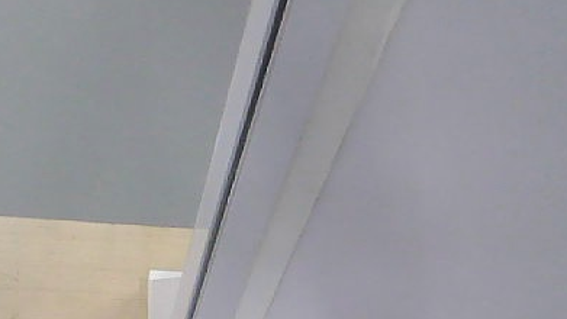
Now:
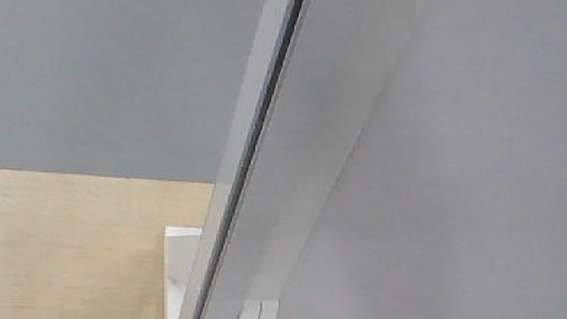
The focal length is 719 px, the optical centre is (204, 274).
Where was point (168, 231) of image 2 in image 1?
[152, 274]
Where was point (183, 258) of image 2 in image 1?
[166, 301]
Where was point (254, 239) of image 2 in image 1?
[232, 277]
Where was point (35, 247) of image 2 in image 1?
[20, 291]
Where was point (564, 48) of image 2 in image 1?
[512, 99]
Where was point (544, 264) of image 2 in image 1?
[508, 301]
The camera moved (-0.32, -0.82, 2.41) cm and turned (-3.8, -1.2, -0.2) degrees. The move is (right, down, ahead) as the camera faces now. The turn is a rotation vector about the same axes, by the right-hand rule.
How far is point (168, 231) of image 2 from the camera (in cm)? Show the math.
Match in image 1: (152, 274)
Lens distortion: small
Corrected for the turn = (152, 274) rotated by (3.8, 1.2, 0.2) degrees = (167, 226)
Parallax in y = 226 − 231 = -5 px, too small to triangulate
Depth by eye ≈ 132.1 cm
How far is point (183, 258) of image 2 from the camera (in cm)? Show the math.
Match in image 1: (166, 301)
Lens distortion: small
Corrected for the turn = (166, 301) rotated by (3.8, 1.2, 0.2) degrees = (181, 253)
Parallax in y = 253 − 258 = -5 px, too small to triangulate
Depth by eye ≈ 127.8 cm
